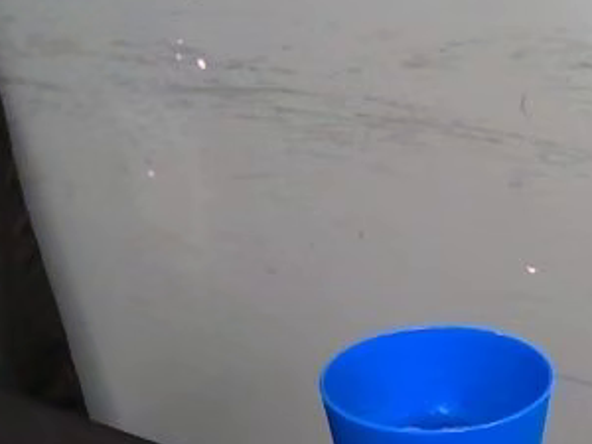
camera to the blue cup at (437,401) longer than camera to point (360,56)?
no
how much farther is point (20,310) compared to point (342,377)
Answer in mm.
around 697 mm
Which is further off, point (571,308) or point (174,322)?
point (174,322)
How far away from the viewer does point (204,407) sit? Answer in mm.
around 897 mm
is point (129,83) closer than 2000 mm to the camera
yes
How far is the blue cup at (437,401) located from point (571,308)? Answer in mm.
around 398 mm
